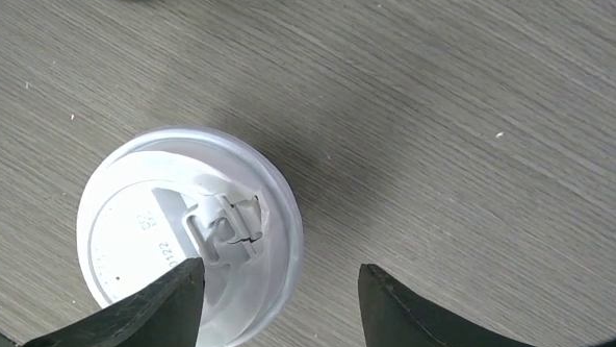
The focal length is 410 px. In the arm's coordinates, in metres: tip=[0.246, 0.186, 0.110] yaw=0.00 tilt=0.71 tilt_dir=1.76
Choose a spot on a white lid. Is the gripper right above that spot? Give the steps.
White lid: pixel (179, 194)
Where the gripper would land: (279, 273)
Error right in the picture ≈ -0.036 m
Error up in the picture ≈ 0.028 m
Picture right, in the arm's axes = (cos(yaw), sin(yaw)) = (cos(0.00), sin(0.00)) = (1.000, 0.000)
Picture up, in the arm's axes = (-sin(yaw), cos(yaw)) = (0.000, 1.000)
Move = error right * picture right + error up * picture up = -0.036 * (1.000, 0.000) + 0.028 * (0.000, 1.000) = (-0.036, 0.028) m
New position = tip + move = (0.246, 0.186) + (-0.036, 0.028) = (0.210, 0.214) m
Length of the move = sqrt((-0.036)^2 + 0.028^2) = 0.046 m
Lined up (within 0.02 m)? 0.046 >= 0.02, so no
